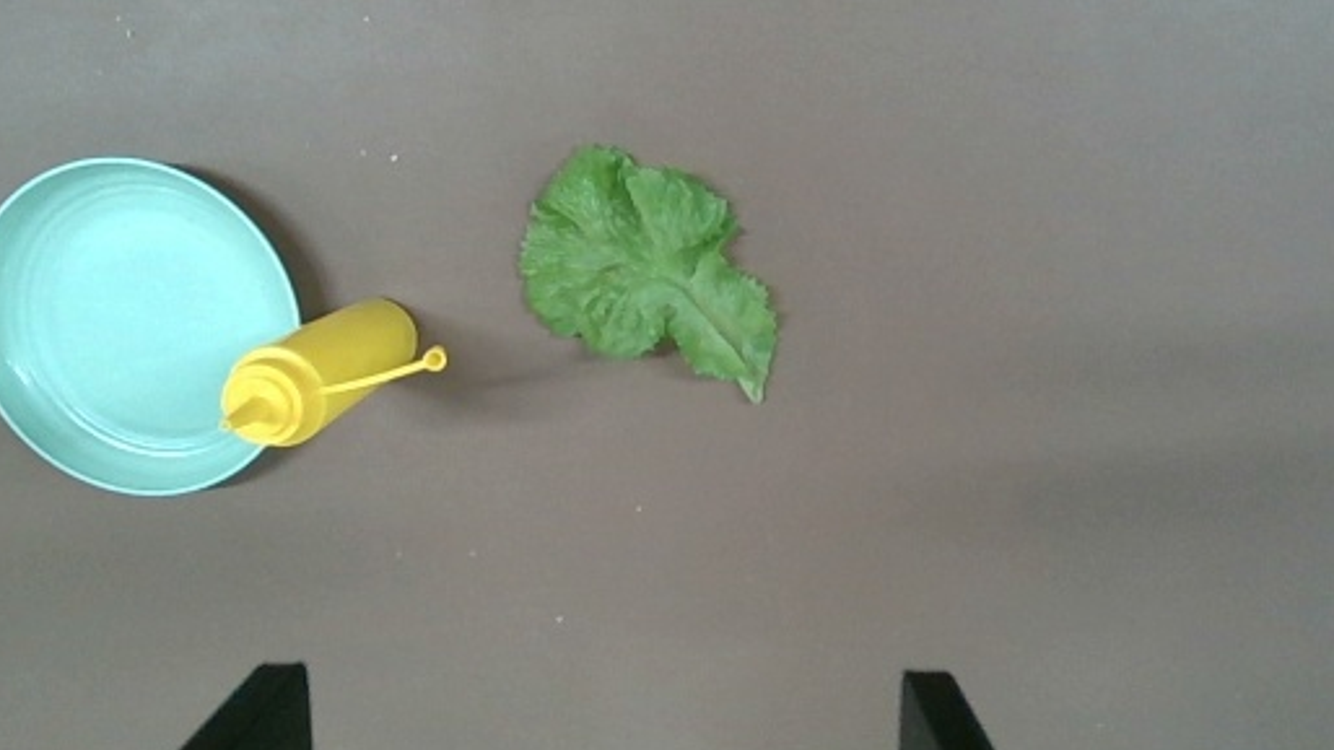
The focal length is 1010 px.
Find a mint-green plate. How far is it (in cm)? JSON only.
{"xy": [118, 328], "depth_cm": 59.3}
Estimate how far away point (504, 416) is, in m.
0.60
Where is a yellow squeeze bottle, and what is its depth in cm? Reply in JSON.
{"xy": [317, 372], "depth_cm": 45.5}
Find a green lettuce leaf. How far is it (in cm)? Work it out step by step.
Location: (637, 271)
Edges: (527, 227), (771, 301)
Apparent size = sqrt((771 - 527)^2 + (301 - 227)^2) = 255 px
Actual size: about 14.4 cm
Depth = focal length * actual size / apparent size = 1010 * 14.4 / 255 = 57.0 cm
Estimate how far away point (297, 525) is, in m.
0.62
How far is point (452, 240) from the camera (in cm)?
57.7
